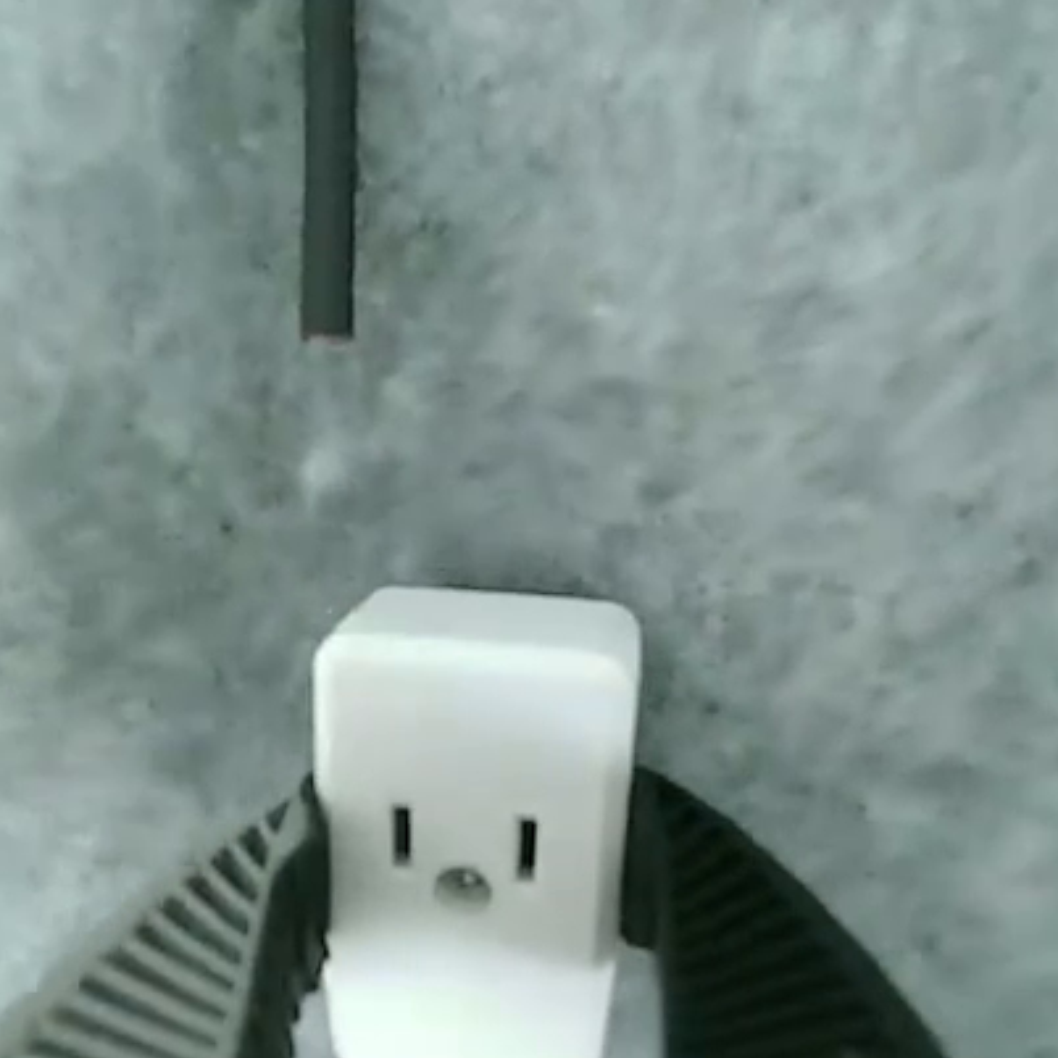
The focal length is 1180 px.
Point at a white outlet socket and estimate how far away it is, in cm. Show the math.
Location: (469, 772)
Edges: (329, 858), (623, 879)
Size in the image = sqrt((623 - 329)^2 + (879 - 858)^2) = 295 px
Physical size ≈ 2.8 cm
Distance from the camera = focal length * physical size / size in the image = 1180 * 2.8 / 295 = 11.2 cm
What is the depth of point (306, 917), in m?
0.11
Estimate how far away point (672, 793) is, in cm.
11.9
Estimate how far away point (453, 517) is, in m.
0.13
